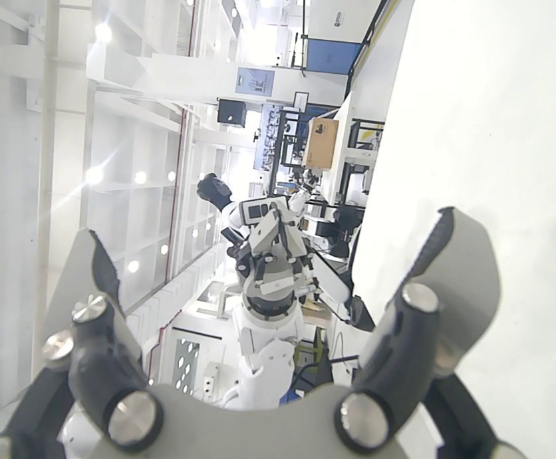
Estimate, in the real 3D scene, the distance from point <350, 117> to point <107, 155>. Answer in meters. Round it. Use a full sentence.

The real-world distance between point <350, 117> and point <107, 155> is approximately 4.7 m.

Which object has the greater depth, point <355, 42> or point <350, 117>? Use a full sentence.

From the camera's viewpoint, the farther of point <355, 42> and point <350, 117> is point <355, 42>.

Estimate the camera's range to point <78, 217>. Answer in meters. Round it. Use a full sentence.

The z-distance from the camera to point <78, 217> is 4.4 m.

